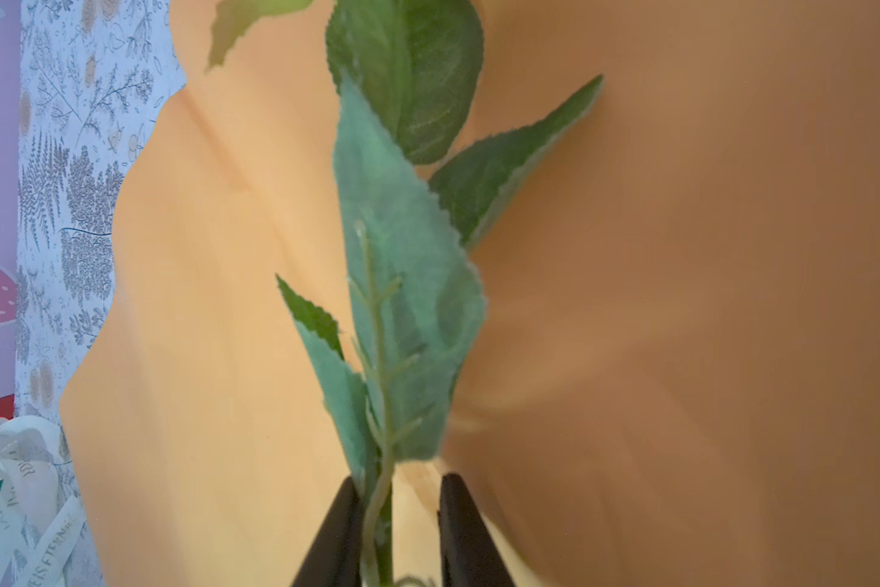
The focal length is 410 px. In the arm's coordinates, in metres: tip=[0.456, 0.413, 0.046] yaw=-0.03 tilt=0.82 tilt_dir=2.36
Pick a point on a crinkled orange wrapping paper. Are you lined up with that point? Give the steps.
Crinkled orange wrapping paper: at (718, 447)
Where the gripper would land, going straight down: (396, 500)
Error right in the image ≈ 0.060 m
Error up in the image ≈ 0.017 m
Image right, in the arm's axes = (cos(yaw), sin(yaw)) = (cos(-0.03), sin(-0.03)) = (1.000, -0.030)
Image up, in the arm's axes = (-sin(yaw), cos(yaw)) = (0.030, 1.000)
Move = error right * image right + error up * image up = 0.060 * (1.000, -0.030) + 0.017 * (0.030, 1.000) = (0.061, 0.015) m
Goal = tip + move = (0.456, 0.413) + (0.061, 0.015) = (0.517, 0.428) m
Distance to move = sqrt(0.061^2 + 0.015^2) = 0.063 m
Lined up (within 0.02 m)? 0.063 >= 0.02, so no
